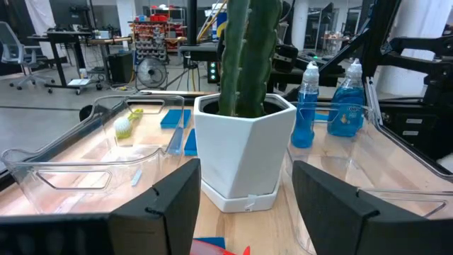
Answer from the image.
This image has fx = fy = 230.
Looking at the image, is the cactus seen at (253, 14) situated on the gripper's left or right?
Right.
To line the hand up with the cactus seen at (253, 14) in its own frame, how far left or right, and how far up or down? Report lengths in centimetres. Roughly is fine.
You'd move 2 centimetres right and 9 centimetres up.
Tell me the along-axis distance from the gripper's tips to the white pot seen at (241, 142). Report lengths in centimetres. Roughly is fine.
16 centimetres.
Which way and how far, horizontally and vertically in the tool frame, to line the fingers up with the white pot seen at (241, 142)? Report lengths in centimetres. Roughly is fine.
Right: 1 centimetre; down: 5 centimetres.
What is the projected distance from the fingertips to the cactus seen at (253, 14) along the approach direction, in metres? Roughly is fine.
0.17 metres.
